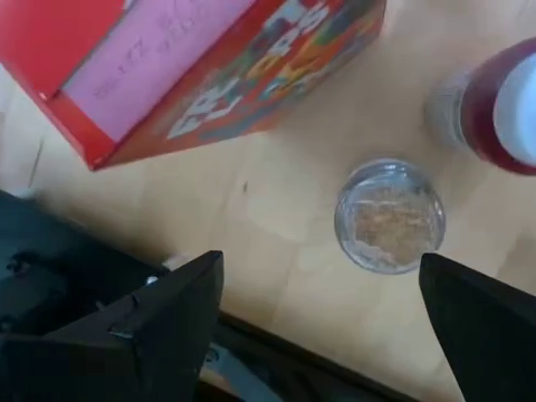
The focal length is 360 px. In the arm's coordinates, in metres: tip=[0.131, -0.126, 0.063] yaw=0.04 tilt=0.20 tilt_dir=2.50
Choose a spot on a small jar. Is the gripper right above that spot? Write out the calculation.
Small jar: at (389, 216)
Where the gripper would land: (331, 207)
Offset right in the picture ~ 0.021 m
Offset up in the picture ~ 0.011 m (measured parallel to the ground, though from here the point appears below the landing spot)
Picture right, in the arm's axes = (cos(yaw), sin(yaw)) = (cos(0.04), sin(0.04)) = (0.999, 0.040)
Picture up, in the arm's axes = (-sin(yaw), cos(yaw)) = (-0.040, 0.999)
Move = offset right * picture right + offset up * picture up = 0.021 * (0.999, 0.040) + 0.011 * (-0.040, 0.999) = (0.021, 0.012) m
Target = tip + move = (0.131, -0.126) + (0.021, 0.012) = (0.152, -0.114) m
Distance to move = sqrt(0.021**2 + 0.012**2) = 0.024 m
Lined up (within 0.02 m)? 0.024 >= 0.02, so no
